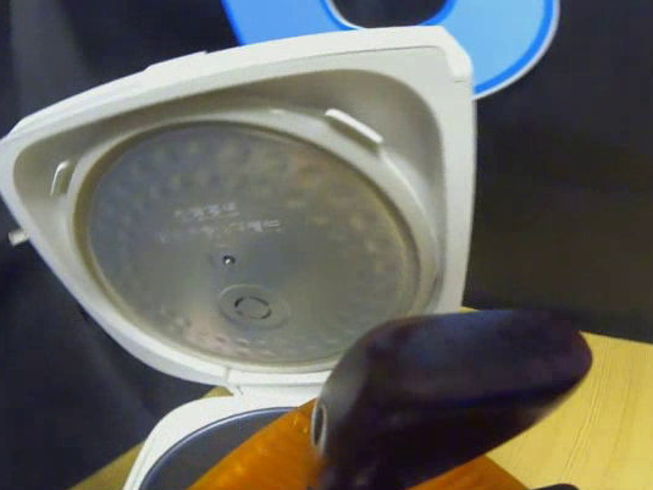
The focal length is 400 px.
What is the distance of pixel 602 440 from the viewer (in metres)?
0.298

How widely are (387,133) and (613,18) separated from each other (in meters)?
0.202

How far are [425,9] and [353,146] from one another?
0.172 m

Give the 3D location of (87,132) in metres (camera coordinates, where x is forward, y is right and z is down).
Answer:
(0.130, -0.096, -0.050)

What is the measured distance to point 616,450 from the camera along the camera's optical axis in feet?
0.914

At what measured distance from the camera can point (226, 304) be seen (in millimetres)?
210

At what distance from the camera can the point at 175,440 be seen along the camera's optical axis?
0.249 meters

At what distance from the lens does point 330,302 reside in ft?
0.667

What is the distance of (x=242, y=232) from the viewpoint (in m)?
0.173

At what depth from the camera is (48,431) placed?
520mm

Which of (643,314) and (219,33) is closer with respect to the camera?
(219,33)

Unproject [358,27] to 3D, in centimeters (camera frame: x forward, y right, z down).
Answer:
(24.6, 2.2, -17.9)

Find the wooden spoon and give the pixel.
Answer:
[447,387]

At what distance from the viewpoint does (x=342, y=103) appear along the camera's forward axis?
0.130 meters

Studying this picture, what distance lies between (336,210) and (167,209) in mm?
74

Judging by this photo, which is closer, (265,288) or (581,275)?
(265,288)

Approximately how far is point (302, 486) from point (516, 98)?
29.2 centimetres

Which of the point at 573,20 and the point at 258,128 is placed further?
the point at 573,20
